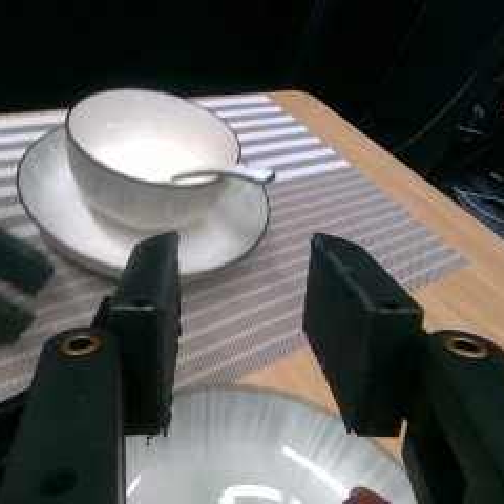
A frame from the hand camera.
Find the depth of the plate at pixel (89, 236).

31.3 cm

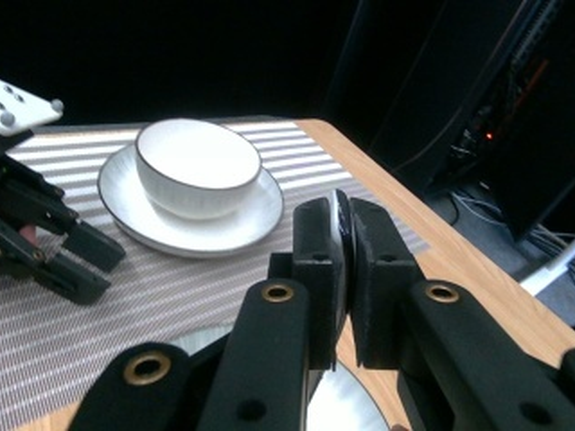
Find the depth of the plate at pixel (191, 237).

36.7 cm

